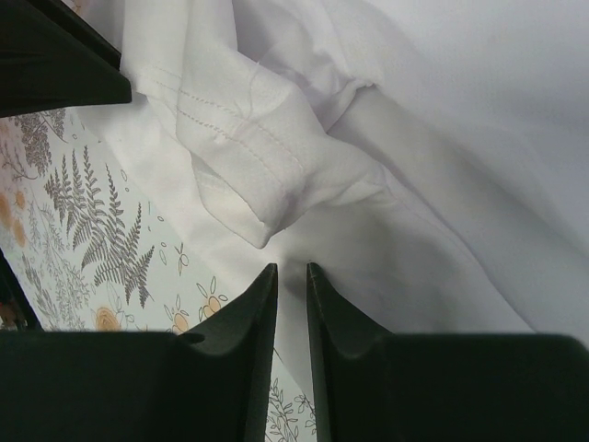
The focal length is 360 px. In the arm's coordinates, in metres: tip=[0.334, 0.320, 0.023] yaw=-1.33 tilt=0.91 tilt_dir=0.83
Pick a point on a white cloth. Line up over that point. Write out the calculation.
White cloth: at (440, 207)
Spot straight below the gripper: (300, 268)
Gap right in the image ≈ 0.056 m
Gap up in the image ≈ 0.030 m
Image right, in the arm's axes = (cos(yaw), sin(yaw)) = (cos(-1.33), sin(-1.33)) = (0.238, -0.971)
Image up, in the arm's axes = (-sin(yaw), cos(yaw)) = (0.971, 0.238)
Move = gap right * image right + gap up * image up = 0.056 * (0.238, -0.971) + 0.030 * (0.971, 0.238) = (0.042, -0.047) m
Goal = tip + move = (0.334, 0.320) + (0.042, -0.047) = (0.376, 0.273) m
Length of the move = sqrt(0.042^2 + (-0.047)^2) = 0.063 m
Lined up to begin with (within 0.02 m)? 0.063 >= 0.02, so no
